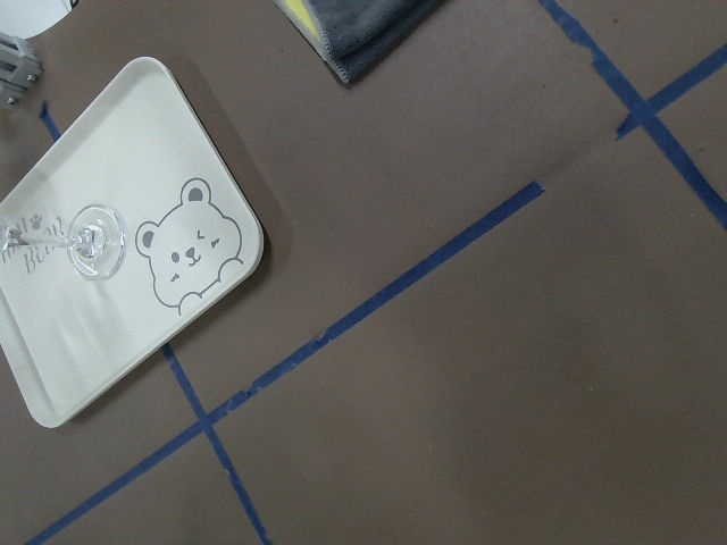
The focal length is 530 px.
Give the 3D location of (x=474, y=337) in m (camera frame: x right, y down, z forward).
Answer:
(0.074, 0.045, 0.356)

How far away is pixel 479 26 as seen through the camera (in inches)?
14.02

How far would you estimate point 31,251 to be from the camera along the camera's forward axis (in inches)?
20.47

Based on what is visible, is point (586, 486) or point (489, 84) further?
point (489, 84)

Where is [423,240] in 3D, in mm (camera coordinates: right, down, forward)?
(41, -22, 370)

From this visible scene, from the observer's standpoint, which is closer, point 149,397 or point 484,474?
point 484,474

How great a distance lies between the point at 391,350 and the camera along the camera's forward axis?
377 mm

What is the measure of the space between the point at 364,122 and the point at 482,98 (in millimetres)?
86

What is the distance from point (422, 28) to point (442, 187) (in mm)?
115

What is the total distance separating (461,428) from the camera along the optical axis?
35.8 cm

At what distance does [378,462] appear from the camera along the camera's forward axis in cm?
38.0

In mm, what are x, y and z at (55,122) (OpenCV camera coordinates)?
(-301, -145, 509)

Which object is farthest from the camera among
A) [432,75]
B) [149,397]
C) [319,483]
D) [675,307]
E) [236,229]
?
[149,397]

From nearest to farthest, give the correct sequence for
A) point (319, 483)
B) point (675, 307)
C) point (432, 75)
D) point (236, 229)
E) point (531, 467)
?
point (675, 307)
point (531, 467)
point (432, 75)
point (319, 483)
point (236, 229)

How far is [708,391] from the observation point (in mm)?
305

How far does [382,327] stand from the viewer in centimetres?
38.0

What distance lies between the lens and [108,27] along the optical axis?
0.48 metres

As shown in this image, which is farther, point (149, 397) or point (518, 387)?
point (149, 397)

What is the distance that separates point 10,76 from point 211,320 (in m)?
0.31

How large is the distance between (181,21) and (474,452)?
42.2cm

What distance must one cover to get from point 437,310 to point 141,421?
288mm

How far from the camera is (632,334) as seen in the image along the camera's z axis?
1.049ft
